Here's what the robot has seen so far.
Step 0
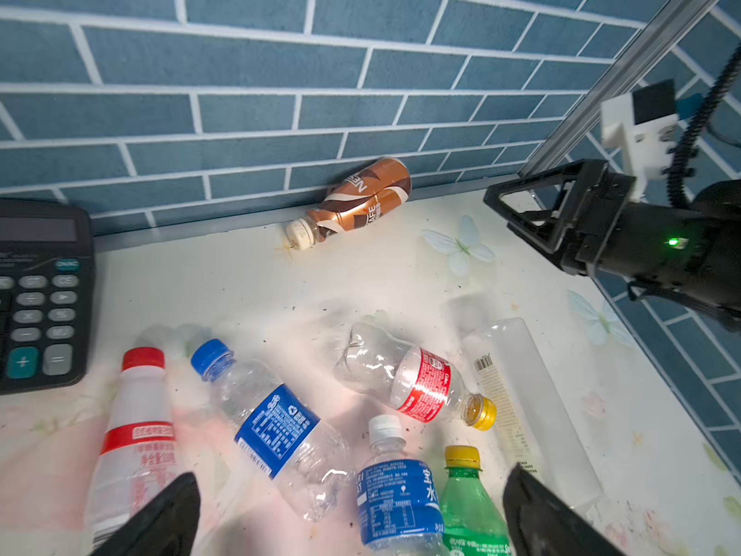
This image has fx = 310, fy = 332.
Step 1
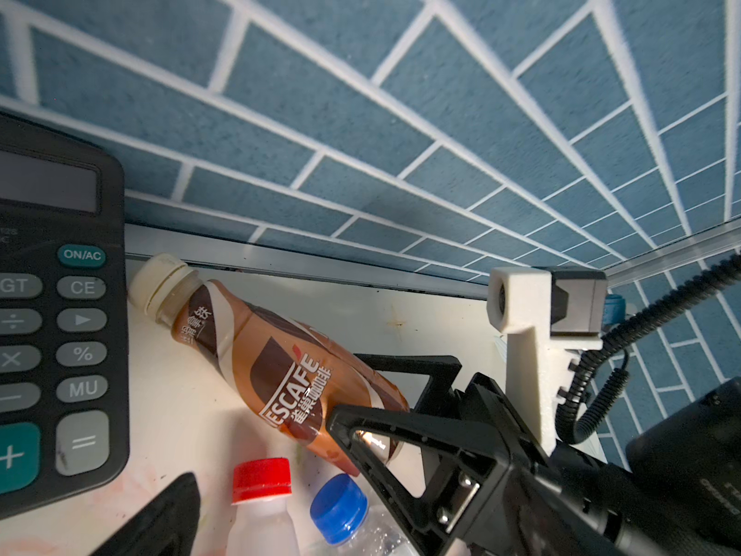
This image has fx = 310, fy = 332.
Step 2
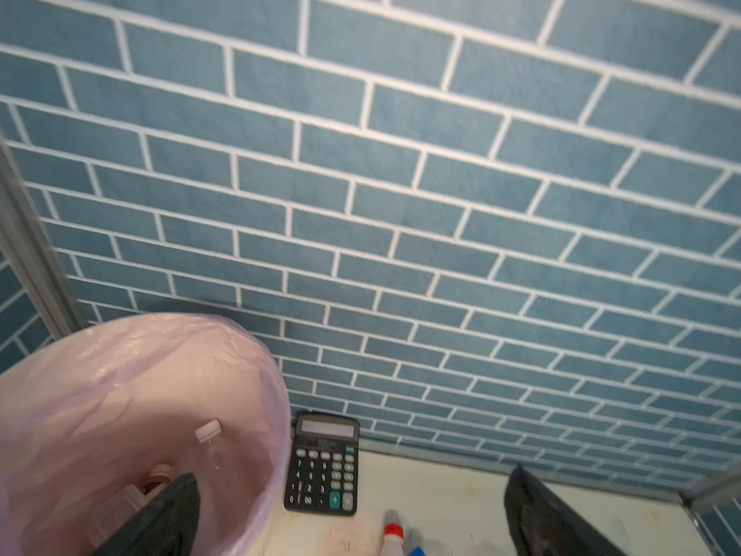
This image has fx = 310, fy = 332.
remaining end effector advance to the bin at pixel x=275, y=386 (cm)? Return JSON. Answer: {"result_cm": 18.8}
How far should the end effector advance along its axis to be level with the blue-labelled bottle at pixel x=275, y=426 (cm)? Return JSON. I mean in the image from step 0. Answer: {"result_cm": 10.8}
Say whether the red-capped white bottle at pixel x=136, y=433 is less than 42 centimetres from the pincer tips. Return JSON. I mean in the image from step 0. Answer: {"result": true}
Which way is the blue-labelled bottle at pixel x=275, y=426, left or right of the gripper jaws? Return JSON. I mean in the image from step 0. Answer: {"result": "left"}
